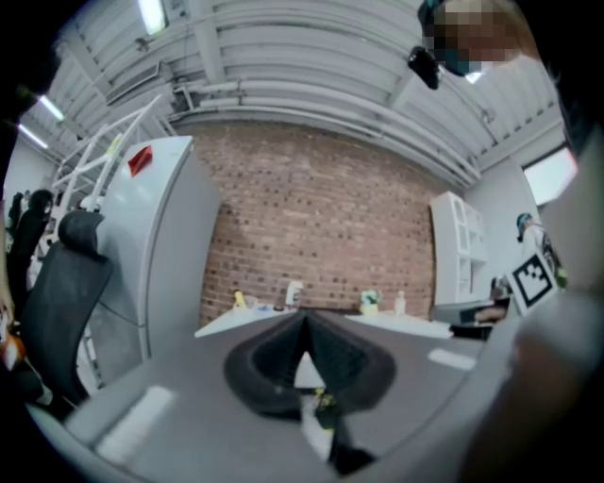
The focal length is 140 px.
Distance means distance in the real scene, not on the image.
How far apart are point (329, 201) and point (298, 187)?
0.286 m

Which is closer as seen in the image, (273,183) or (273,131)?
(273,183)

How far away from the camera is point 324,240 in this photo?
1083 mm

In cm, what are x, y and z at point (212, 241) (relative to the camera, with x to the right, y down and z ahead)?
(-67.8, 0.5, 97.0)

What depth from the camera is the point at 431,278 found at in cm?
115.8

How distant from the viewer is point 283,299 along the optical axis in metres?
0.962

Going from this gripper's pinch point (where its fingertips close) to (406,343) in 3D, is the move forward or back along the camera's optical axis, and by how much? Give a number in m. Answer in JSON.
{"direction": "back", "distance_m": 0.065}

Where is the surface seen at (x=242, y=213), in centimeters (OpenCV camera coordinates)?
(-46.9, -21.5, 104.1)

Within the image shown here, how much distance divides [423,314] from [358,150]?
184.2cm

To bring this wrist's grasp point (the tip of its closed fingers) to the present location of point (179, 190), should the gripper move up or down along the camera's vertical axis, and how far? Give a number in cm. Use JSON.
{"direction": "up", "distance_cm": 29.0}

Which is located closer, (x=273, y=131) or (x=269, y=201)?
(x=269, y=201)

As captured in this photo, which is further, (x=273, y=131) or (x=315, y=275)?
(x=273, y=131)

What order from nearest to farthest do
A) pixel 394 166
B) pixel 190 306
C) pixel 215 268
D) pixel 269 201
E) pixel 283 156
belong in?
pixel 190 306, pixel 215 268, pixel 269 201, pixel 283 156, pixel 394 166

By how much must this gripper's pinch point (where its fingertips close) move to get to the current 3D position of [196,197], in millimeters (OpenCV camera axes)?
(-594, -296, 553)

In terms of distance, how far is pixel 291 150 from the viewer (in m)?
1.212

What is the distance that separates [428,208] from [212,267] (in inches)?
88.94

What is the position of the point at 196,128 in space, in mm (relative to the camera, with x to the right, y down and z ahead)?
(-1223, -1305, 1153)

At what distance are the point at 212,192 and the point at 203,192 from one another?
0.116 m

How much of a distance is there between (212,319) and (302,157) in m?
1.549

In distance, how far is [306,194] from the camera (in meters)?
1.137

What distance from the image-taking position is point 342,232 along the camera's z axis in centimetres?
111.3

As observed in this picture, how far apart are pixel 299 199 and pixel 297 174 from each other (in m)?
0.242

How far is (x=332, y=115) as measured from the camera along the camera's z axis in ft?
3.818

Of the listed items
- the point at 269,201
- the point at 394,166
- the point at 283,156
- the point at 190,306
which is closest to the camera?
the point at 190,306

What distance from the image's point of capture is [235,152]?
3.739 ft

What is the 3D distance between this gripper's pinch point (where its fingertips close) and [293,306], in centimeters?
80.9

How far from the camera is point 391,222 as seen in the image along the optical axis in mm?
1202
